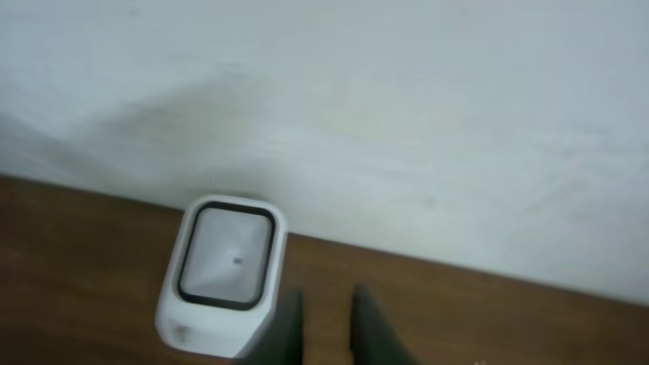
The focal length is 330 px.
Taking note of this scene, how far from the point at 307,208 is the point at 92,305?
0.225m

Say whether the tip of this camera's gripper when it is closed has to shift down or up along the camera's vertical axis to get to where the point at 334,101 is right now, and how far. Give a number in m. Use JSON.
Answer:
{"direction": "up", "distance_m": 0.094}

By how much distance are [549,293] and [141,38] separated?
0.464 meters

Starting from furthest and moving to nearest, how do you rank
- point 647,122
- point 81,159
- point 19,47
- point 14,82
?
1. point 81,159
2. point 14,82
3. point 19,47
4. point 647,122

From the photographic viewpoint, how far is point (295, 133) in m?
0.274

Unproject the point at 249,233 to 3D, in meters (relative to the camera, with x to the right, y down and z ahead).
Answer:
(-0.061, 0.045, 0.282)

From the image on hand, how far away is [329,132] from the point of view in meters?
0.266

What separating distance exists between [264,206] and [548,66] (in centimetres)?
23.0

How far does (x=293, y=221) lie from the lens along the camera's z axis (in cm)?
36.6

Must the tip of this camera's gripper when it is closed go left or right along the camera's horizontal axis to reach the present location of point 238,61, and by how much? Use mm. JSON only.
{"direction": "left", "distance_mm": 59}

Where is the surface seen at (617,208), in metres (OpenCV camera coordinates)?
(0.246, 0.022, 0.271)

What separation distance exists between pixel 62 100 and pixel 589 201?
18.28 inches

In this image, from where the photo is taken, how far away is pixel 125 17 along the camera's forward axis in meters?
0.224

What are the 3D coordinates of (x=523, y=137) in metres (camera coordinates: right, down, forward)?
(0.147, -0.032, 0.238)

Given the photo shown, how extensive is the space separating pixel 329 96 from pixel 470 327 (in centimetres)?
27.1

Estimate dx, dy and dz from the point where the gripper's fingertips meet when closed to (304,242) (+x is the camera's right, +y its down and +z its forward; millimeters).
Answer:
(-19, 35, 283)

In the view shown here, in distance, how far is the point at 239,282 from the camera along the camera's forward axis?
26.7 cm

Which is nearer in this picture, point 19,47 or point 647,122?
point 647,122

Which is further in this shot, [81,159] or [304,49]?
[81,159]

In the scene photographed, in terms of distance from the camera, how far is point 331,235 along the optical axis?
14.76 inches

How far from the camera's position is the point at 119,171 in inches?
14.05

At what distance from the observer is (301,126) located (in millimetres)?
267

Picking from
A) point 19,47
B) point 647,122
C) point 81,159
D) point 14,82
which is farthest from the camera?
point 81,159

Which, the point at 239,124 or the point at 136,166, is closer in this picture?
the point at 239,124

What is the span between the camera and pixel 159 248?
35.5cm

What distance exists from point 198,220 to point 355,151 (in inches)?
5.82

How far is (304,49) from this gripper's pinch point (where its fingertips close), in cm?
17.5
